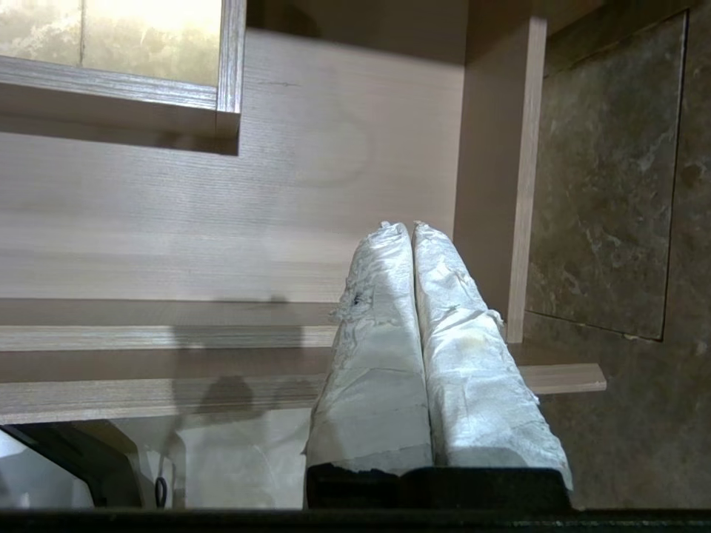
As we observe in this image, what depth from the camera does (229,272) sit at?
0.48 metres

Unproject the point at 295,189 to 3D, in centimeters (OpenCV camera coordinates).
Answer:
(-6.0, -7.9, 49.2)

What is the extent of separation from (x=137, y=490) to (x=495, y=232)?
0.57 metres

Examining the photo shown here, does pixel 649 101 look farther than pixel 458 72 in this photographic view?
No

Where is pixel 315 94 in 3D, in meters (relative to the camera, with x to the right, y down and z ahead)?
(-0.040, -0.176, 0.492)

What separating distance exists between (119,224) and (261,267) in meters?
0.14

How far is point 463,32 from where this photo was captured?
53.2 cm

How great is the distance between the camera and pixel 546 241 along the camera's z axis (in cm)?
57.5

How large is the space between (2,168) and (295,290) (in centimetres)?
27.8

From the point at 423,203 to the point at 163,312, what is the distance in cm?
28.9

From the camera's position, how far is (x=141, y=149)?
1.472 feet

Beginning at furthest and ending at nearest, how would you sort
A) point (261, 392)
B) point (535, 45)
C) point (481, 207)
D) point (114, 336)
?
1. point (481, 207)
2. point (535, 45)
3. point (114, 336)
4. point (261, 392)

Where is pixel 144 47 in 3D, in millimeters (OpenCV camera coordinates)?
(-294, -308, 678)

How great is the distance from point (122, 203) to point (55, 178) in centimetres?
5.7

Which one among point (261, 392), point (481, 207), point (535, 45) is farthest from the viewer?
point (481, 207)

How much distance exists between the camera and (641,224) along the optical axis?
44.5 centimetres

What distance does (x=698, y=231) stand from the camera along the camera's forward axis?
0.39 m

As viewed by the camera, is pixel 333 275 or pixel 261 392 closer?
pixel 261 392

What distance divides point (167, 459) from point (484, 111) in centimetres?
64.9

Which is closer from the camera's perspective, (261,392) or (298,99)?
(261,392)

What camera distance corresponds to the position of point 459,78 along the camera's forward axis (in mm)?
535

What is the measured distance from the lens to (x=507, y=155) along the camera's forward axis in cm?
45.3

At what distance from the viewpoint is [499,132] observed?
1.533 ft
